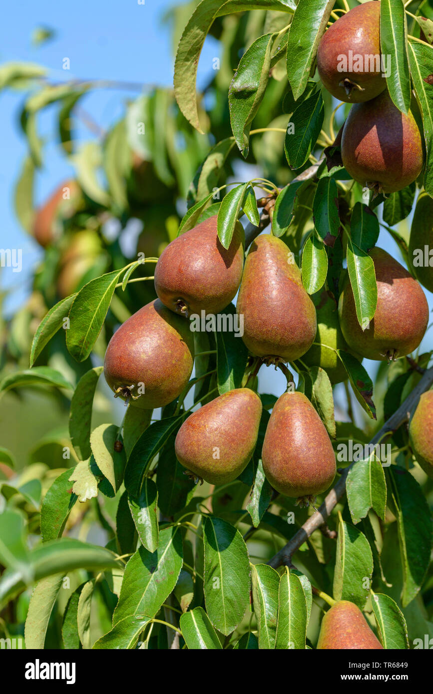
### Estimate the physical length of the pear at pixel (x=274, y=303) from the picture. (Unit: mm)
91 millimeters.

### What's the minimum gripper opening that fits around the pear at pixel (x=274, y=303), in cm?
5.3 centimeters.

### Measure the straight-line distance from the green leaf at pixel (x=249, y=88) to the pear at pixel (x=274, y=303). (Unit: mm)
161 millimeters.

